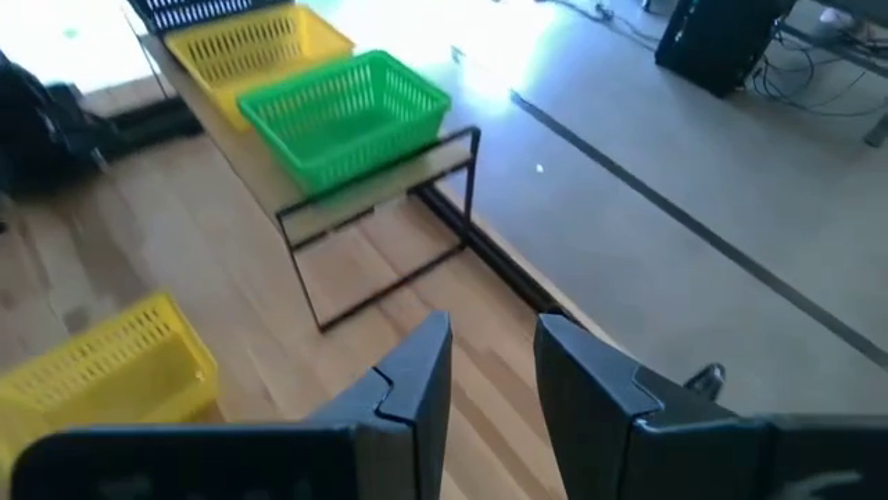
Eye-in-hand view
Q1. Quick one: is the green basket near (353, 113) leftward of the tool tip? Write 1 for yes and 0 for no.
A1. 1

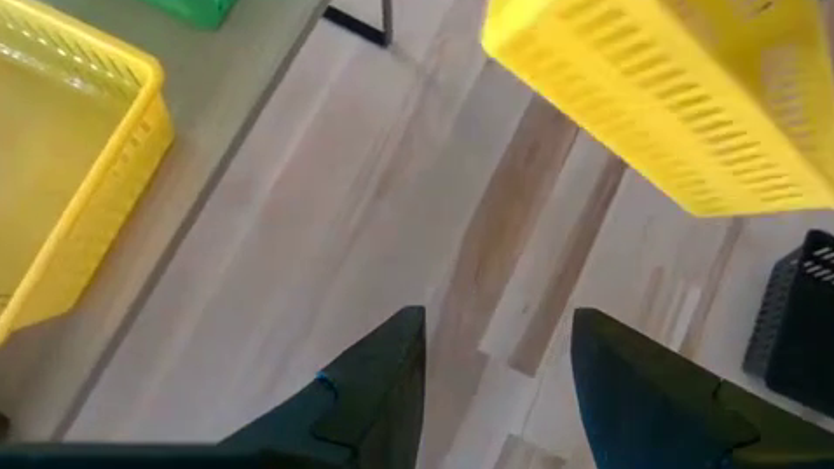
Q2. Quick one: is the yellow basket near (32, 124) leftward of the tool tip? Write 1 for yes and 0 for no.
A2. 1

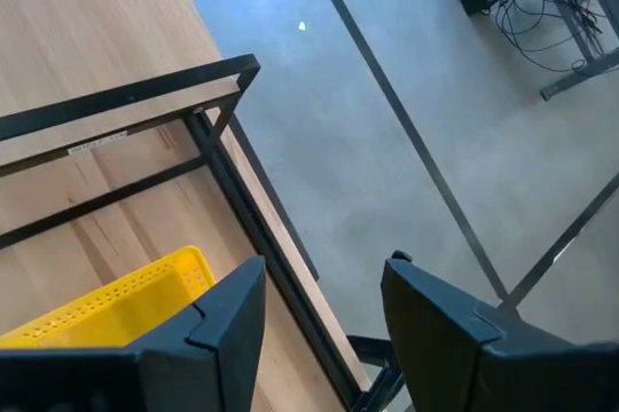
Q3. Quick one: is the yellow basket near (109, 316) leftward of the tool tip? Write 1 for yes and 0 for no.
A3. 1

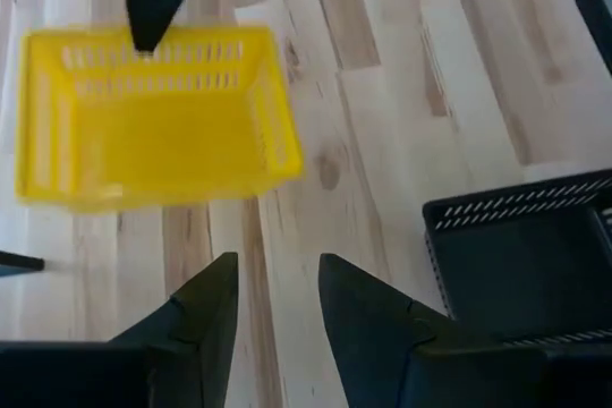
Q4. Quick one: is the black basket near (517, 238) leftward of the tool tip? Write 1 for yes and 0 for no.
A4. 0

